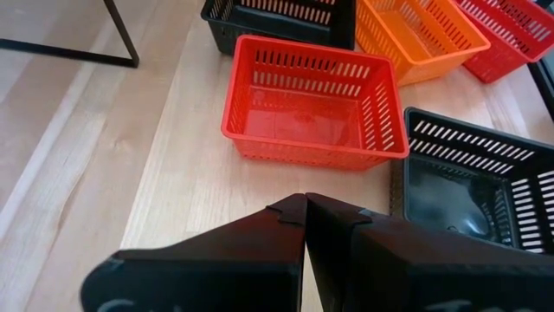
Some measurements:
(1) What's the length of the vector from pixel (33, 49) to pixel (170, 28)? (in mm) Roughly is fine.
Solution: Approx. 144 mm.
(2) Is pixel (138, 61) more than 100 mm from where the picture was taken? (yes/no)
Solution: Yes.
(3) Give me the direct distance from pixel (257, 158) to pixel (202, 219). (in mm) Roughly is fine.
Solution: Approx. 77 mm.
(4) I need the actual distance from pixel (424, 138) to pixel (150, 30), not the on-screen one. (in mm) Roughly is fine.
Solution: Approx. 331 mm.
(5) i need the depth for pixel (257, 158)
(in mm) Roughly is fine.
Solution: Approx. 274 mm.
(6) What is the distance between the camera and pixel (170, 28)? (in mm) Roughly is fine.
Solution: Approx. 338 mm.
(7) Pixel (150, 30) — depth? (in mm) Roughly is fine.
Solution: Approx. 332 mm.
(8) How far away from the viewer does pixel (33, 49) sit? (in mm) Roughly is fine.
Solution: Approx. 296 mm.
